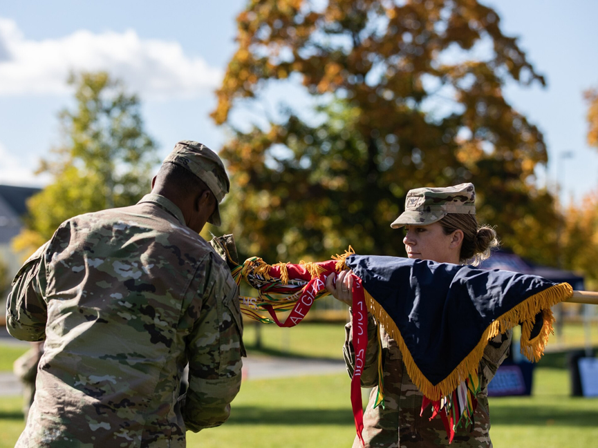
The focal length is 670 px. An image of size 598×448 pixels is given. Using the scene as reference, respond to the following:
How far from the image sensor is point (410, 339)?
3253mm

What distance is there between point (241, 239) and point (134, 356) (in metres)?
17.9

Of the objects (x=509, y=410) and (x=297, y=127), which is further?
(x=297, y=127)

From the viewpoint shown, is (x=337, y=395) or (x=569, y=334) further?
(x=569, y=334)

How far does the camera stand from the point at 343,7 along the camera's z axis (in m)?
19.1

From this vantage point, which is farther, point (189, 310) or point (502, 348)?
point (502, 348)

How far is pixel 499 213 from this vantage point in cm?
1812

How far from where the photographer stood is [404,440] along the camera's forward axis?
10.9ft

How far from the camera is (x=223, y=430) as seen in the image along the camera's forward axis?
38.6 feet

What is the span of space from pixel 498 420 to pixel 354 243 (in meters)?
9.56

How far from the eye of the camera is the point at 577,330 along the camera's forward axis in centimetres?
5010

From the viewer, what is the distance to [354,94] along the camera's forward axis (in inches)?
720

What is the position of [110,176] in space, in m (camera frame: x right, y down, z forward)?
(-9.90, -2.51, 35.08)

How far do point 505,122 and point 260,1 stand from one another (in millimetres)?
7705

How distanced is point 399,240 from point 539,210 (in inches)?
160

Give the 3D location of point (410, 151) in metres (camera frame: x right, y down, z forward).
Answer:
(2.94, -1.91, 17.54)

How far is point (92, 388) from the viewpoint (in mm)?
2571

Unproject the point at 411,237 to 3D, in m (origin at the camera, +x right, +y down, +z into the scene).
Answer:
(0.61, 0.07, 3.62)

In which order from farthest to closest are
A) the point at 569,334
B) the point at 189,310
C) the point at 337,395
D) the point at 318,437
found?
the point at 569,334
the point at 337,395
the point at 318,437
the point at 189,310

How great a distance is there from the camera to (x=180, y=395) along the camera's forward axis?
302 centimetres

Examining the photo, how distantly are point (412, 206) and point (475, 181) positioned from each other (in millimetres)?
15154

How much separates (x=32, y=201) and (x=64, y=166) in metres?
2.63

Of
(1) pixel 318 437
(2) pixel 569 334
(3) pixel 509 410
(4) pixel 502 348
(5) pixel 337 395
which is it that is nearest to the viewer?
(4) pixel 502 348
